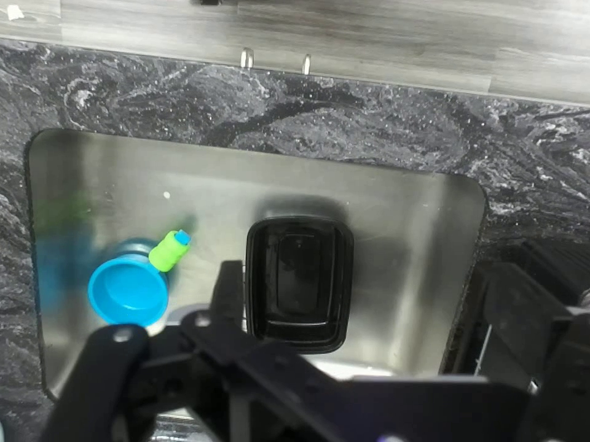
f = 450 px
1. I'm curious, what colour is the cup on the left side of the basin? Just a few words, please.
Bright blue
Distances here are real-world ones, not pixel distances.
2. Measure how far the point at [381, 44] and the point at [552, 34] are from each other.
41.2 cm
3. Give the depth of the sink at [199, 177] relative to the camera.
64.6 cm
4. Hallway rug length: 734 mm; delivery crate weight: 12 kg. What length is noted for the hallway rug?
The hallway rug is noted as 734 mm long.
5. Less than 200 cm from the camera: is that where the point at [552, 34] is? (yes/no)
Yes
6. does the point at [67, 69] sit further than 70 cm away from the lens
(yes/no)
No
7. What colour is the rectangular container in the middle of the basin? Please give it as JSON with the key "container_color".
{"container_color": "black"}
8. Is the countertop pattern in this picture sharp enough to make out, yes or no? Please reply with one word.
Yes
